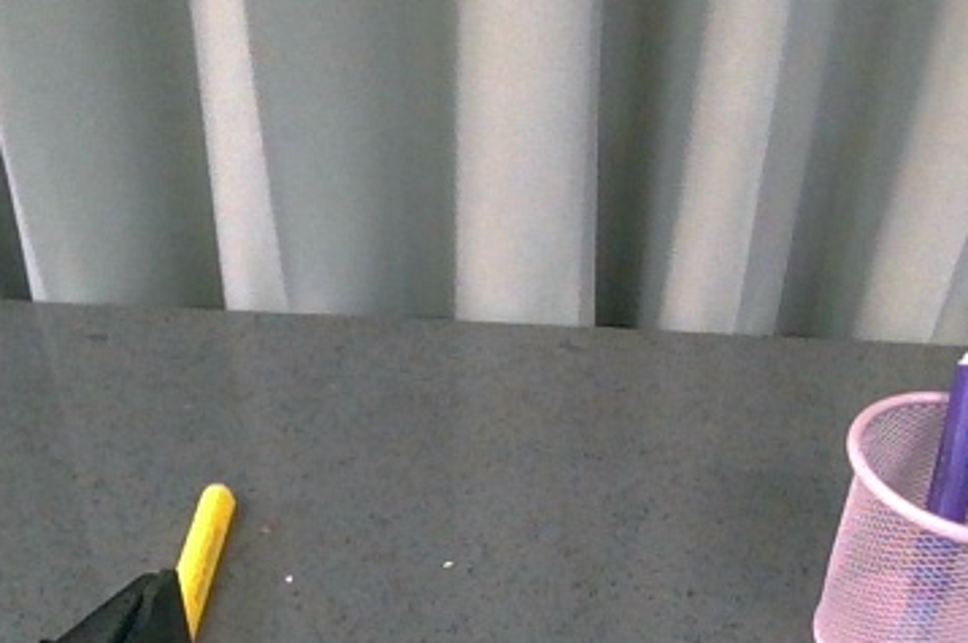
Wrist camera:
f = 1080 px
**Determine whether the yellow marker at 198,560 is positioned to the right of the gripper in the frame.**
no

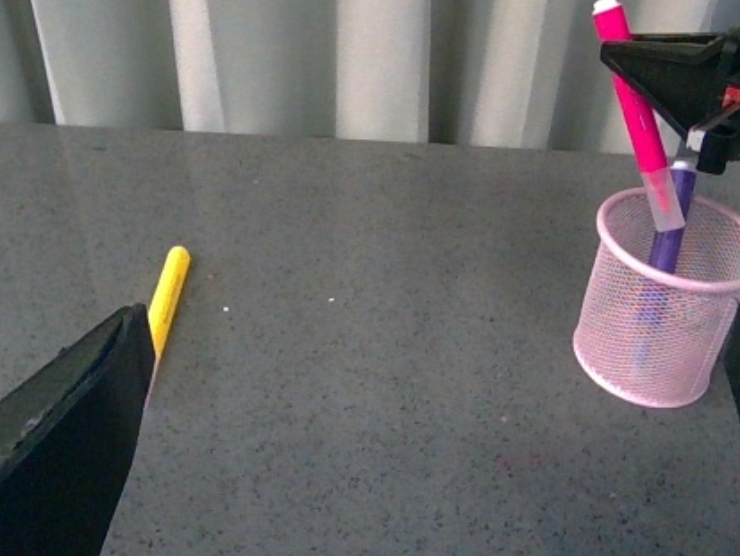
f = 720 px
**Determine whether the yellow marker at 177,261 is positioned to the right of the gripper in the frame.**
no

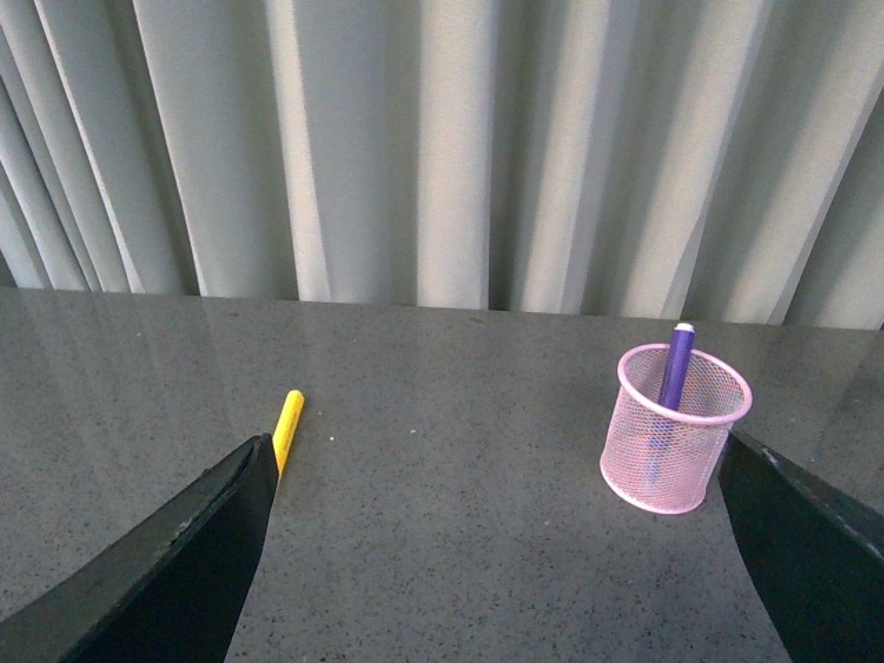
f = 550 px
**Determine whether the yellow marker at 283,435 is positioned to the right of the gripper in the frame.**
no

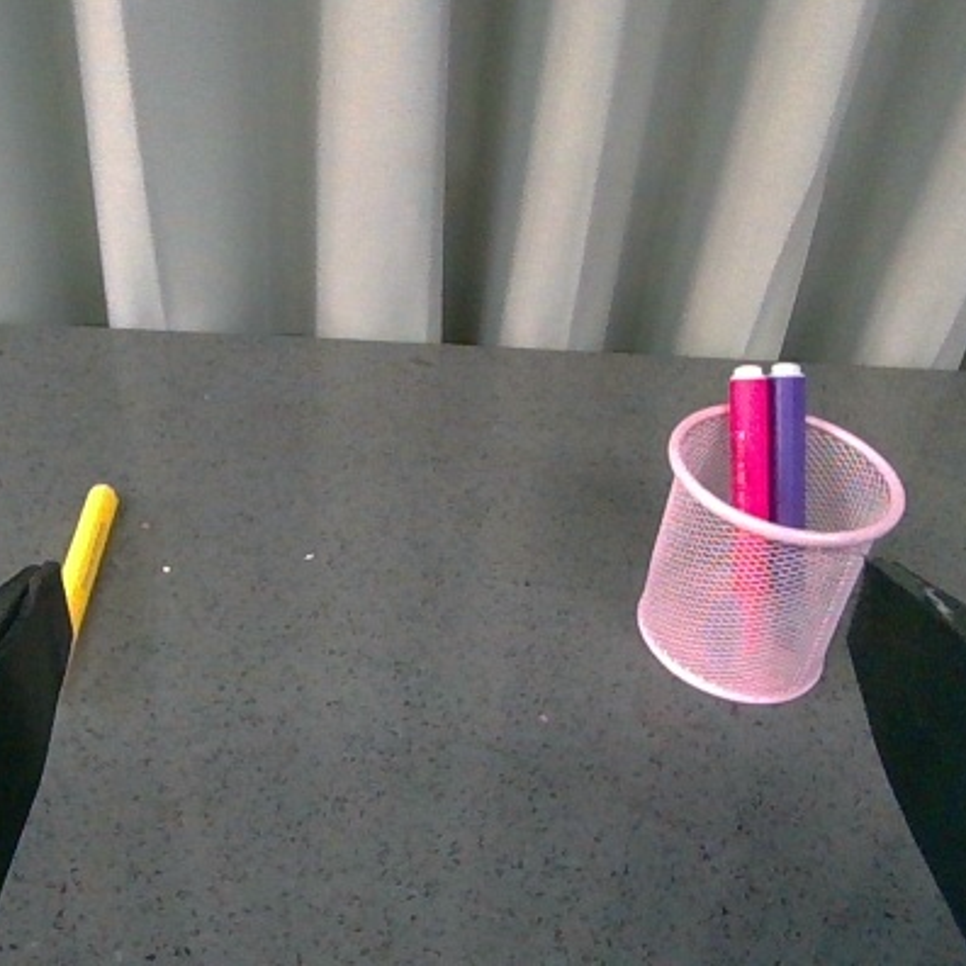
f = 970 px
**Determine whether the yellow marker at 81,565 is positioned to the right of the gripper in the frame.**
no

